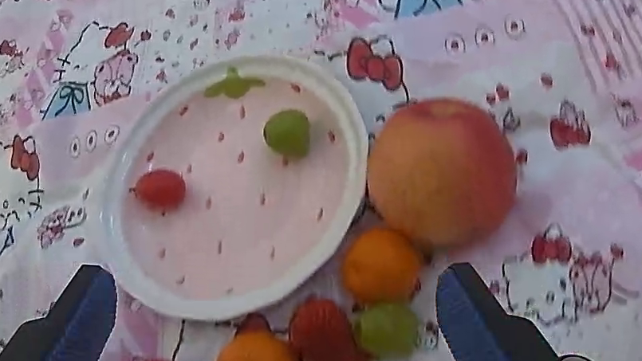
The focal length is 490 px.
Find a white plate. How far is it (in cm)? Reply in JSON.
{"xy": [136, 249], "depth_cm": 33.2}
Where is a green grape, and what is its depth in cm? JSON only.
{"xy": [288, 134], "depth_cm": 32.1}
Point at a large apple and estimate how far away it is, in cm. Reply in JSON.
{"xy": [441, 174], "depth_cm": 22.3}
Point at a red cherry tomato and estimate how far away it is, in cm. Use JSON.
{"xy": [162, 187], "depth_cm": 34.1}
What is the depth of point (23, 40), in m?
0.506
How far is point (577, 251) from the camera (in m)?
0.211
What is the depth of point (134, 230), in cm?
34.4
